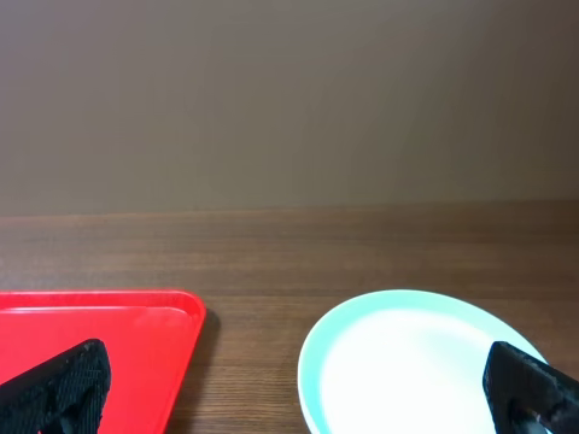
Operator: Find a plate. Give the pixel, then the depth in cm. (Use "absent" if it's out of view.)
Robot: (305, 397), 27.7 cm
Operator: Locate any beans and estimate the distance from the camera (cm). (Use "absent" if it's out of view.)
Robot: absent
